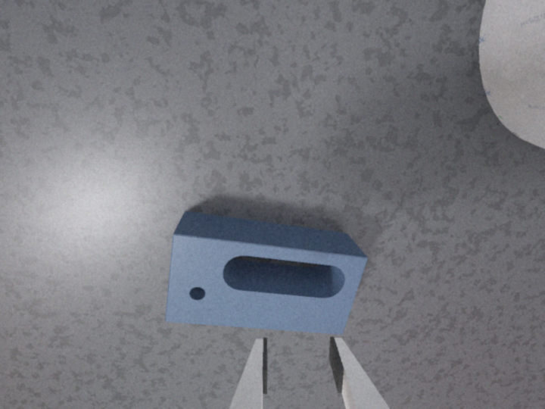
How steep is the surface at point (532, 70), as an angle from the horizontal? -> 85°
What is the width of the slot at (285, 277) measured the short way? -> 2.0 cm
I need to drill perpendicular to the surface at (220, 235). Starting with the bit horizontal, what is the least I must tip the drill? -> 0°
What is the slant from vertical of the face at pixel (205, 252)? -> 90°
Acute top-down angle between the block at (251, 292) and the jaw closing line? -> 11°
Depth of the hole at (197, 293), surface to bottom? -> 0.8 cm
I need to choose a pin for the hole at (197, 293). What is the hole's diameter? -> 0.8 cm
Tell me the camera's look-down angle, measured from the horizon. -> 70°
